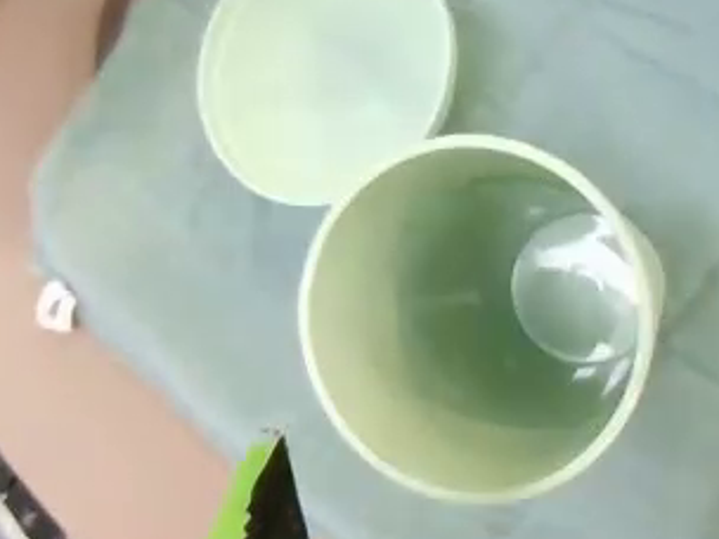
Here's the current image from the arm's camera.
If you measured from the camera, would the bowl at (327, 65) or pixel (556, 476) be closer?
Pixel (556, 476).

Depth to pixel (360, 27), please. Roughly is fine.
35 centimetres.

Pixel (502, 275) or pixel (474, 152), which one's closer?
Pixel (474, 152).

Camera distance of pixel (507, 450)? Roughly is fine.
24 centimetres.

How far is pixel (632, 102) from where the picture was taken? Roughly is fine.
32 centimetres.

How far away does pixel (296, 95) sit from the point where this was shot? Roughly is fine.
37 centimetres.

